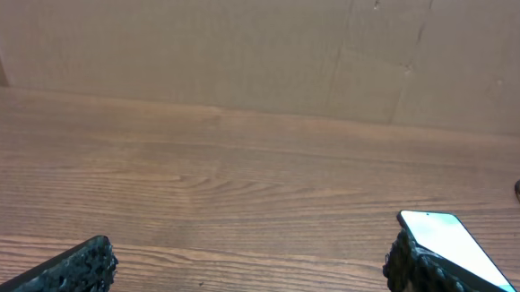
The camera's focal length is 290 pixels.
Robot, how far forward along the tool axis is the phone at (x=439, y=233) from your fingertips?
It's 0.194 meters.
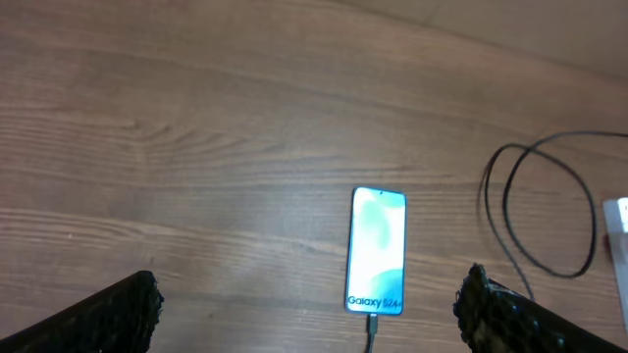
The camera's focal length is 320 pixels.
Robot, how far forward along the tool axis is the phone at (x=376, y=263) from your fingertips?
It's 0.249 meters.
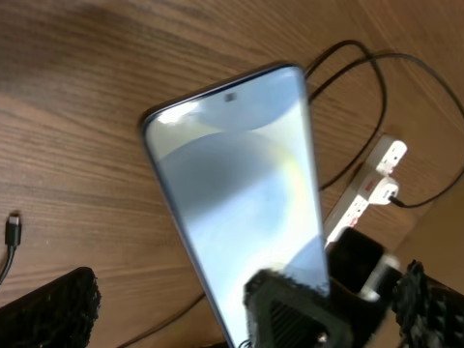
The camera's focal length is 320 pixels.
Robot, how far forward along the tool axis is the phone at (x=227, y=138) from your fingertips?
It's 0.046 meters.
